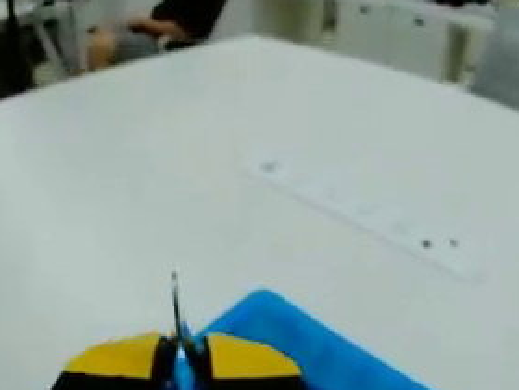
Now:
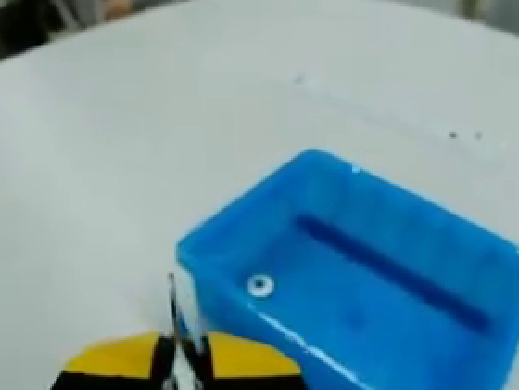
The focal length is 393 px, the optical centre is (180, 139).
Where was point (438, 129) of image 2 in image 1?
[411, 235]
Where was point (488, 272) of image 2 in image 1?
out of view
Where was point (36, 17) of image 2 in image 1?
[19, 48]
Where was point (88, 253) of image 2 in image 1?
[27, 364]
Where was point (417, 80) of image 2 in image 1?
[396, 169]
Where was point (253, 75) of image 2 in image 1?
[221, 158]
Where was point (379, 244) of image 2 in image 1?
[324, 386]
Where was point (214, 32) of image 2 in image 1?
[187, 98]
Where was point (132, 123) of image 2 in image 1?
[87, 211]
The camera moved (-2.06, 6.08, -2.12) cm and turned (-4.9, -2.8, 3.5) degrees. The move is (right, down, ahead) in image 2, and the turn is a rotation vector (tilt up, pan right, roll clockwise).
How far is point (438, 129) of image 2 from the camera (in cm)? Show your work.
In image 1: (411, 235)
Lens distortion: too large to triangulate
Depth by eye: about 34.5 cm
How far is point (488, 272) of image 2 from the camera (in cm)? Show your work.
In image 1: out of view, so can't triangulate
Depth by eye: about 16.2 cm
